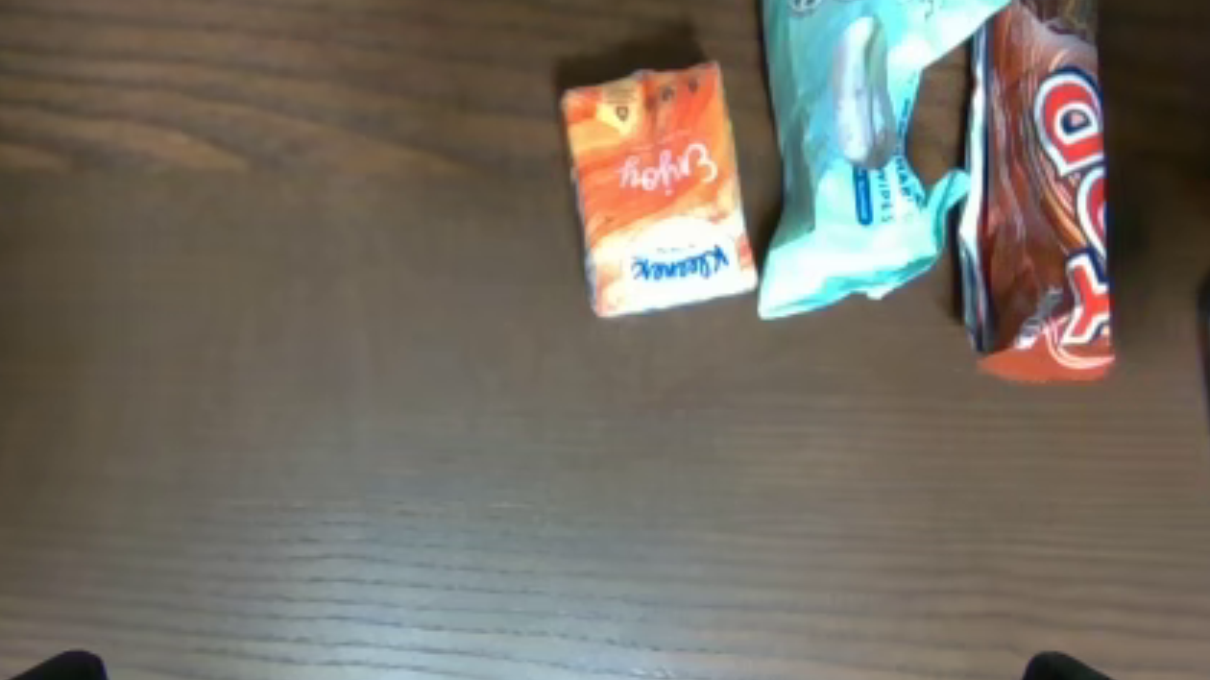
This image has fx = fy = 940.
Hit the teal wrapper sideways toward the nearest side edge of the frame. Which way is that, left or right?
right
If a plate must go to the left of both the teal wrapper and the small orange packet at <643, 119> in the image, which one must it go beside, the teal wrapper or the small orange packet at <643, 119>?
the small orange packet
